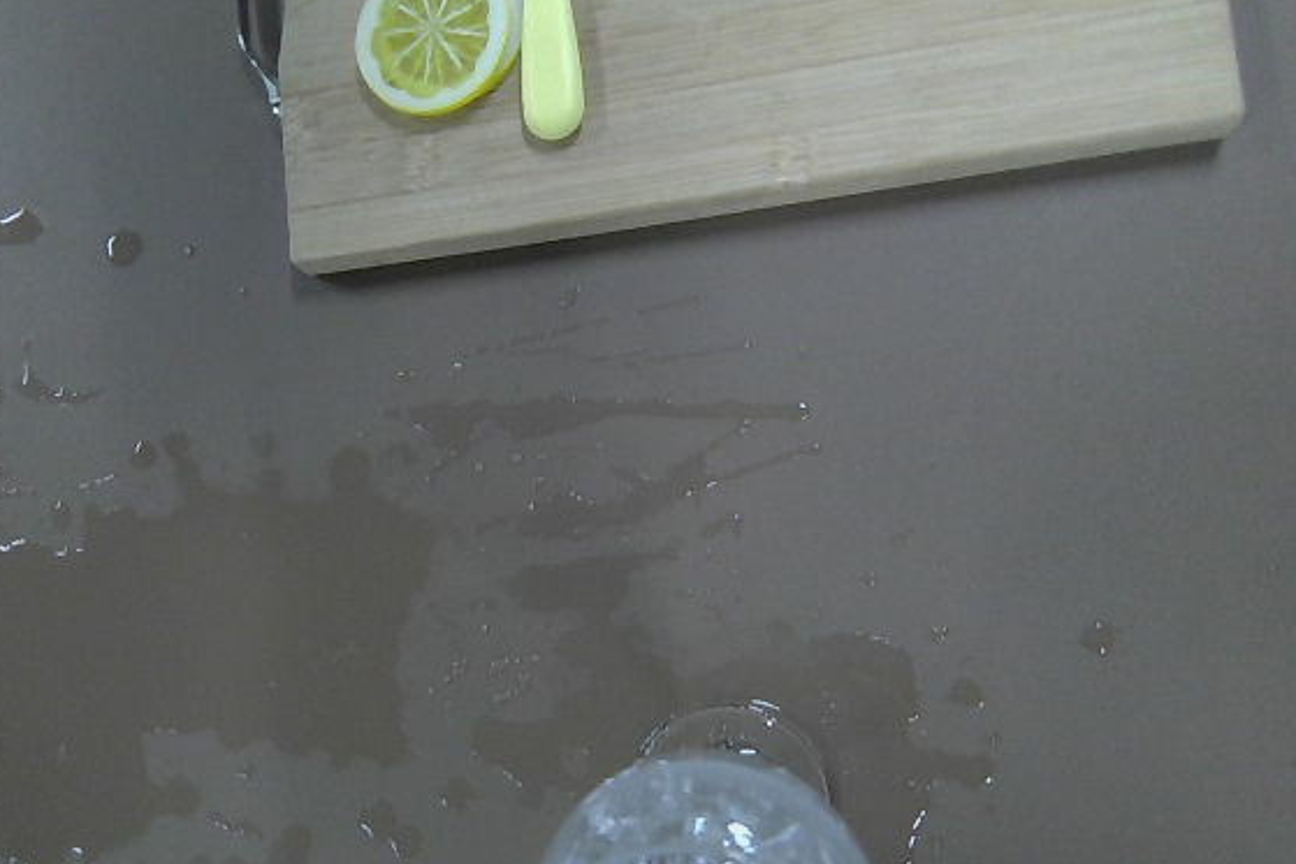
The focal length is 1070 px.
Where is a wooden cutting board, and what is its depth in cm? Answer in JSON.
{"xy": [752, 84], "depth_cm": 37.4}
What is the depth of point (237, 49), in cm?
43.3
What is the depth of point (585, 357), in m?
0.396
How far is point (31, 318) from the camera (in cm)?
44.3
